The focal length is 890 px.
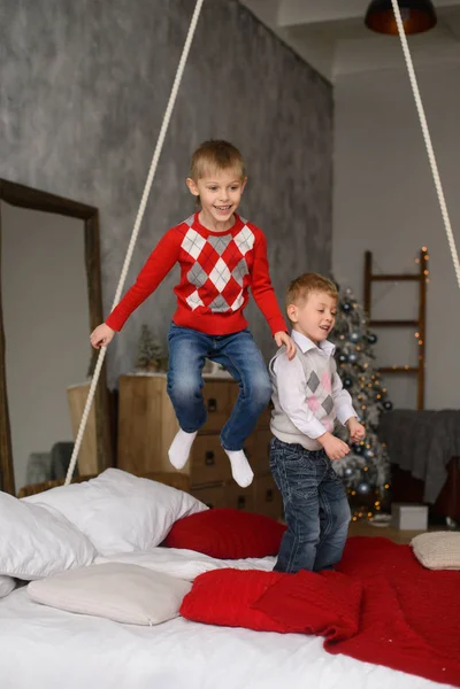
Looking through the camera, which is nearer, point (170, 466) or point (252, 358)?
point (252, 358)

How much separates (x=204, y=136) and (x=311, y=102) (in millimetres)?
2273

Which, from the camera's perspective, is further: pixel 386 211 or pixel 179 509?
pixel 386 211

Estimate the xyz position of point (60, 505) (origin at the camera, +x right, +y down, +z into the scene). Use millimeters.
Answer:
(-635, 605, 3344)

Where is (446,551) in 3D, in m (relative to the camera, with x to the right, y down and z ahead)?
(0.80, 0.77, 3.31)

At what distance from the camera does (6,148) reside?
4.32 meters

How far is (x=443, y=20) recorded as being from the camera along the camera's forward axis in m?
7.53

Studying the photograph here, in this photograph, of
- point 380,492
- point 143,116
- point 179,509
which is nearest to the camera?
point 179,509

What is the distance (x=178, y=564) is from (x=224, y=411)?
2.52m

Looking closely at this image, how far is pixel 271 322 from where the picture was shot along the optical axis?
2.90 m

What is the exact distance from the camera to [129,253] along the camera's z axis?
3125 millimetres

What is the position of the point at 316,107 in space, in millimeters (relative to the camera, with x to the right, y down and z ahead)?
(814, -2226, 8375)

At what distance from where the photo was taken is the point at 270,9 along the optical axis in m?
7.33

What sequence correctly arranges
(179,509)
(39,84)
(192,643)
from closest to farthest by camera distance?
1. (192,643)
2. (179,509)
3. (39,84)

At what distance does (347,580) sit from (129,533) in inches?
34.9

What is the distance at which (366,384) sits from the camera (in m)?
7.05

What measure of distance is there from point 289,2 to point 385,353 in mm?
3232

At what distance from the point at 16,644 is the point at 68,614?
21cm

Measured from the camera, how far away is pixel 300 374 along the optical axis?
10.0 ft

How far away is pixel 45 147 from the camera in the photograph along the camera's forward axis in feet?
15.1

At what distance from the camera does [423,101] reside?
27.0ft

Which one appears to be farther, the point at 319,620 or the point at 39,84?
the point at 39,84

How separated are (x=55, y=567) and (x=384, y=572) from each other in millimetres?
1166
